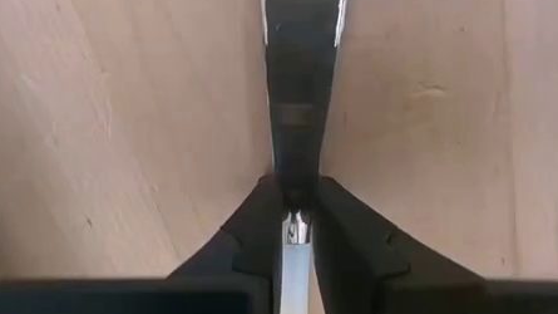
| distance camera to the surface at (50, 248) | 4.0 in |
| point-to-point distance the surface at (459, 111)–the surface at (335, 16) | 1.4 in |
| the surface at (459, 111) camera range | 3.6 in |
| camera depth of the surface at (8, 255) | 4.0 in |
